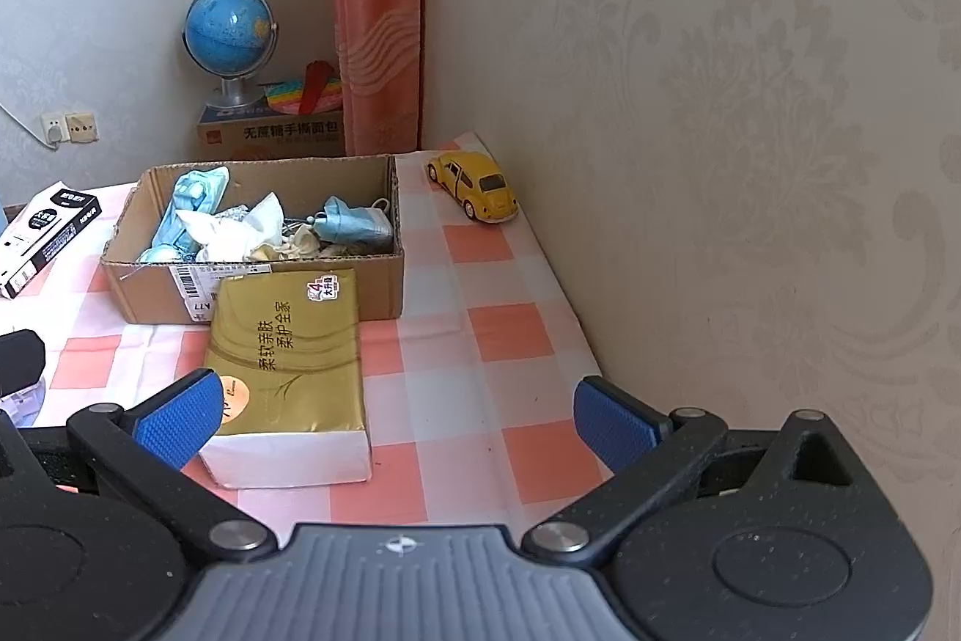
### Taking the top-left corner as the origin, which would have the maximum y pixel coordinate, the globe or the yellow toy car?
the yellow toy car

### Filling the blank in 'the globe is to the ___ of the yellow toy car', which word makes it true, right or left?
left

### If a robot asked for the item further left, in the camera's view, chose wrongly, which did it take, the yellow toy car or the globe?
the yellow toy car

